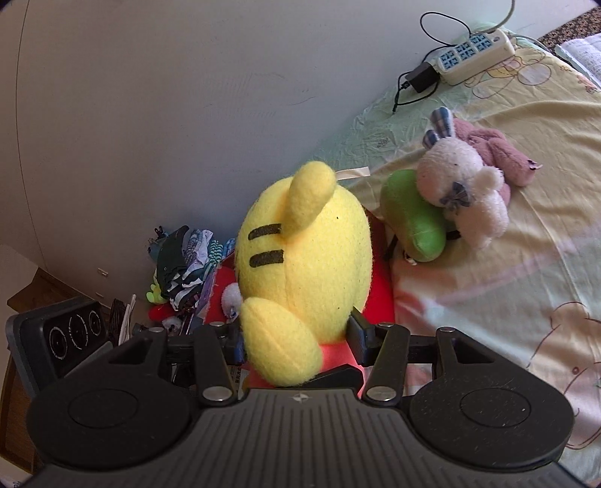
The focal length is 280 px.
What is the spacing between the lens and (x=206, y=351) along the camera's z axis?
7.6cm

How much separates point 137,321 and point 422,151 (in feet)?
4.58

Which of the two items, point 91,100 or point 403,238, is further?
point 91,100

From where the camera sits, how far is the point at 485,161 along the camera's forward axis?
0.27 m

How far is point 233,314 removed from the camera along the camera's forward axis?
1.440ft

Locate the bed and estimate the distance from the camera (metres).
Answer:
[507, 282], 0.220 metres

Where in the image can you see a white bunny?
[462,188]

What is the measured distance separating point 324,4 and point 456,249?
22.55 inches

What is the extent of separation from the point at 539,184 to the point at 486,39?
0.34 m

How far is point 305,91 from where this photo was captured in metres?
0.64

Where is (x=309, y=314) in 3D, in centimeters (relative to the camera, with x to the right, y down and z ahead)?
(0.3, 3.0, 11.5)

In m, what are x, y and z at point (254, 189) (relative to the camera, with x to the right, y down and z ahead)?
(-0.160, -0.179, 0.913)

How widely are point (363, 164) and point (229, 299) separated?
1.186 ft

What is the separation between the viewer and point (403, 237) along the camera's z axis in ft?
0.99

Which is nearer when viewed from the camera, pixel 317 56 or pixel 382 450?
pixel 382 450

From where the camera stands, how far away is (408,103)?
0.48 metres

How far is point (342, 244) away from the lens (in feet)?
0.40

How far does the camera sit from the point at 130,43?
1.639 ft

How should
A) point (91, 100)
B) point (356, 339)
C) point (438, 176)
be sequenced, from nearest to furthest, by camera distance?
point (356, 339) < point (438, 176) < point (91, 100)
